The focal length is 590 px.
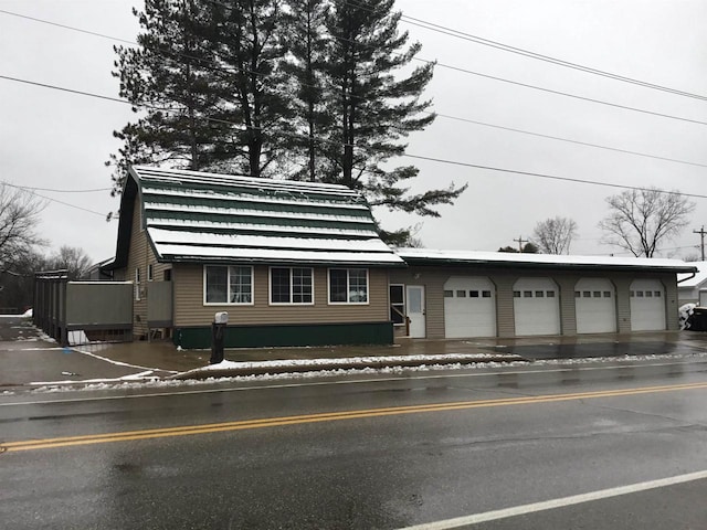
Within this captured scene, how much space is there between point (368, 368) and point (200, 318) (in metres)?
6.09

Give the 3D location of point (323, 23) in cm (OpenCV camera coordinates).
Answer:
(-166, -1317, 3206)

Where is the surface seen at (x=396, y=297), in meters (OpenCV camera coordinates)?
(1.67, 1.28, 23.11)

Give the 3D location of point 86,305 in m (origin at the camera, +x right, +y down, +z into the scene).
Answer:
(-8.96, 1.35, 19.73)

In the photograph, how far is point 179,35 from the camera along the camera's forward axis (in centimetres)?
3080

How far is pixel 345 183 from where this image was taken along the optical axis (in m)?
31.4

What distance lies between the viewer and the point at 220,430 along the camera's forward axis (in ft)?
24.4

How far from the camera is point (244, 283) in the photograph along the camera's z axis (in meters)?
19.0

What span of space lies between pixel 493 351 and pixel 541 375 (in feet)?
16.5

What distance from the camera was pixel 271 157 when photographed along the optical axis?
1253 inches

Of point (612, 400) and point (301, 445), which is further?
point (612, 400)

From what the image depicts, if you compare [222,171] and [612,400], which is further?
[222,171]

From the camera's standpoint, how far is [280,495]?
16.3ft

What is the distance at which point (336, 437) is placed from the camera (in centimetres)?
701

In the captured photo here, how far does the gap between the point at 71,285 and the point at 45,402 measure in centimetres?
1040

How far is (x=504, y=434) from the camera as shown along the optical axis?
723 cm

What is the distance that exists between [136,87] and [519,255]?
20609mm

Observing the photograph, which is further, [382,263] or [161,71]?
[161,71]

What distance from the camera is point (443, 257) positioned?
2334 centimetres

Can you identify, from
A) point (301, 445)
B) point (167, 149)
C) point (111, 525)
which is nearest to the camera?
point (111, 525)

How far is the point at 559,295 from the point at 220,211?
16.0 metres

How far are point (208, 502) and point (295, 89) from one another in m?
29.0

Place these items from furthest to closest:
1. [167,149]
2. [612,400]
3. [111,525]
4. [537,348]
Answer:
1. [167,149]
2. [537,348]
3. [612,400]
4. [111,525]
